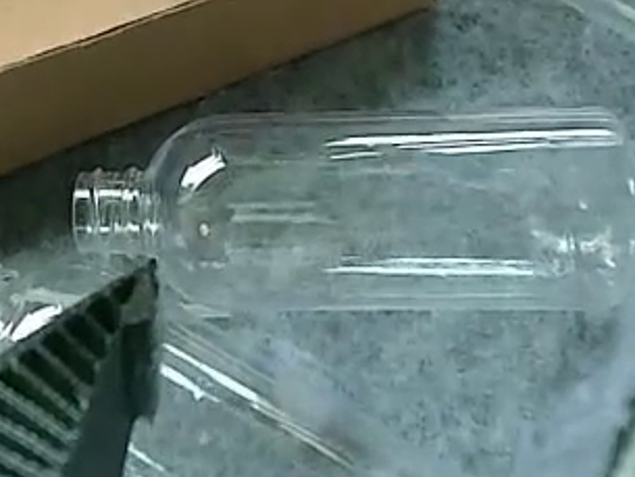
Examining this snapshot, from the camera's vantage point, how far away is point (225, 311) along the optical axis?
8.37 inches

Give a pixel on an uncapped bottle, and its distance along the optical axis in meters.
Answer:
[392,209], 0.225 meters

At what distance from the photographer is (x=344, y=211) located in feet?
0.737

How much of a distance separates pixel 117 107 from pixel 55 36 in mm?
40

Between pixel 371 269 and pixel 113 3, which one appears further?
pixel 113 3

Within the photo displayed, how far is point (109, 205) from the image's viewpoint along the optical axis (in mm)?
222

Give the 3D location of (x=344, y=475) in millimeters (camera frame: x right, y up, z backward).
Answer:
(5, -48, -199)

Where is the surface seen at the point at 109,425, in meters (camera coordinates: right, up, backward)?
(-0.026, -0.023, -0.116)

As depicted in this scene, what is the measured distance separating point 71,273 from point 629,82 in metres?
0.144

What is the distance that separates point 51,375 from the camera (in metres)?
0.111

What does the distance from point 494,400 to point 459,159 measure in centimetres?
5.8

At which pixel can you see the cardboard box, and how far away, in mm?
(144, 65), 209 mm

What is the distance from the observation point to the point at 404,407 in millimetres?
205

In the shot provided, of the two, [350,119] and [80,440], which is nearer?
[80,440]

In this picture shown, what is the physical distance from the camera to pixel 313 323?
21.2cm

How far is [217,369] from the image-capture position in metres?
0.206

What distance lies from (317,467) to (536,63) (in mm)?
116

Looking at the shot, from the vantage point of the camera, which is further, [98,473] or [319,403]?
[319,403]

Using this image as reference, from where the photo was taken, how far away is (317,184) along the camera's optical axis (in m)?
0.227
